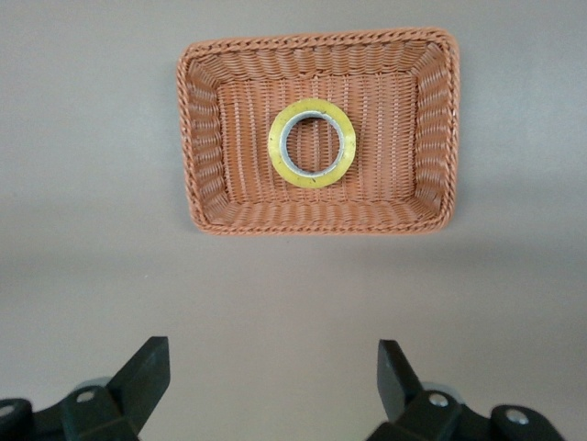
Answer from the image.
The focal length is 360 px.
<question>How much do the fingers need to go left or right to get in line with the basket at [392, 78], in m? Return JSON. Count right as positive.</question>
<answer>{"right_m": 0.138}</answer>
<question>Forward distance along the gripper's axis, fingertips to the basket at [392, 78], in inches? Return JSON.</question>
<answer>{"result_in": 13.0}</answer>
